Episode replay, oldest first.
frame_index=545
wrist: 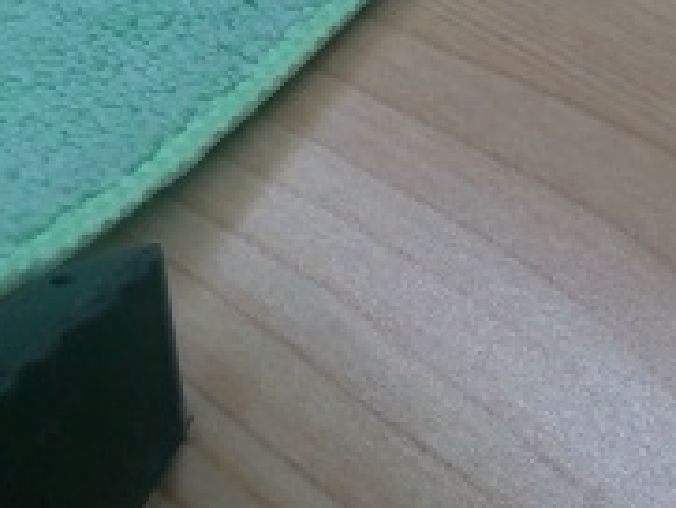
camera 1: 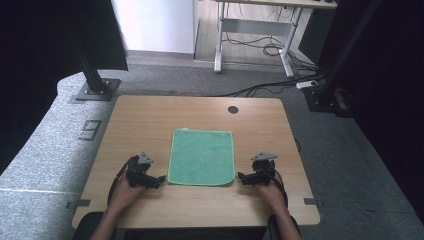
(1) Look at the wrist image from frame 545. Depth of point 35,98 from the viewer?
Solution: 12.6 cm
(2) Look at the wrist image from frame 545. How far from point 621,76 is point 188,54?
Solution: 6.4 cm
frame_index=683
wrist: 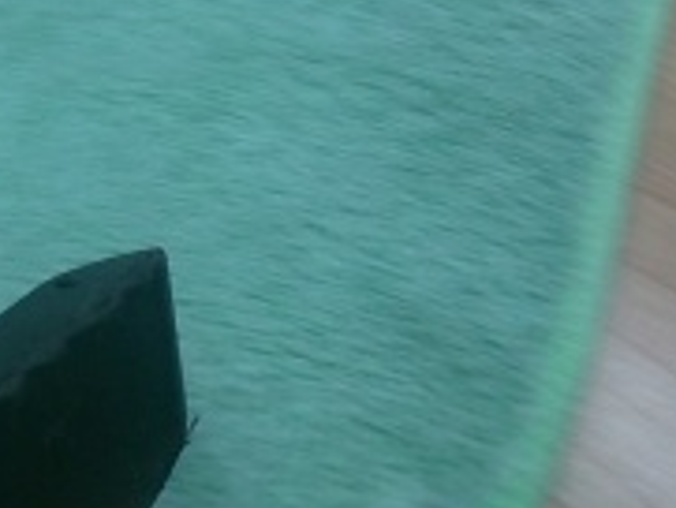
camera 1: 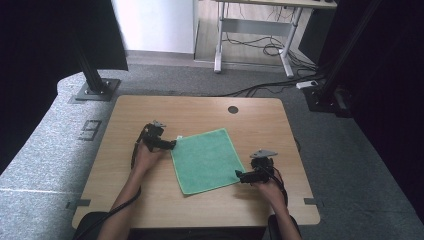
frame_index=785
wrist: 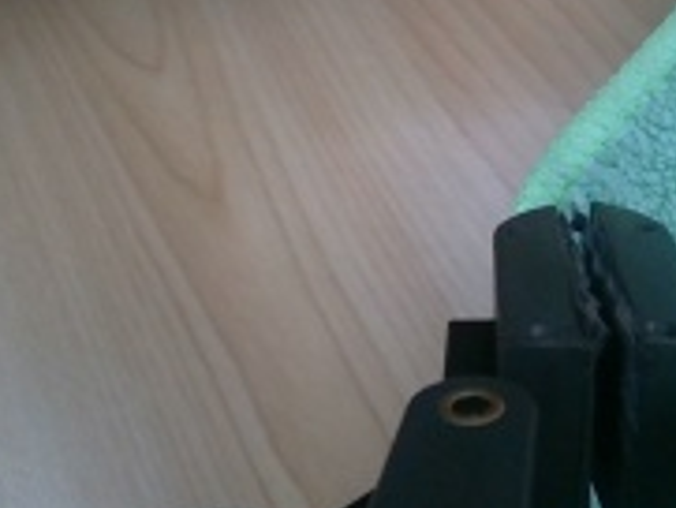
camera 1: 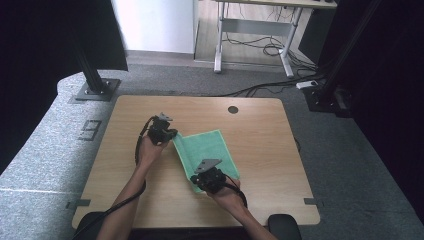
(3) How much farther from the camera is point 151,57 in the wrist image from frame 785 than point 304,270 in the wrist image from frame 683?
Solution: 6.7 cm
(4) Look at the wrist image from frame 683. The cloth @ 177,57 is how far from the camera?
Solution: 16.2 cm
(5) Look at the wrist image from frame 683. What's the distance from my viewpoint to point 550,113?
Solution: 14.0 cm
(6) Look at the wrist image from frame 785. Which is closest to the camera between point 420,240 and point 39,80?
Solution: Point 420,240
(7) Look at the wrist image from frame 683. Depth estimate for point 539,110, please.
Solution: 14.0 cm
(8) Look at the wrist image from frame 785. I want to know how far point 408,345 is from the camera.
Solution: 16.0 cm
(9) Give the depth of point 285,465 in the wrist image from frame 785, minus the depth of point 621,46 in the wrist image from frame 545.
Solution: 4.0 cm
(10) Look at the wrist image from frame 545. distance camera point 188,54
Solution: 12.5 cm
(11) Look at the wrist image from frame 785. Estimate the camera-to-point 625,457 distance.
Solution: 7.3 cm
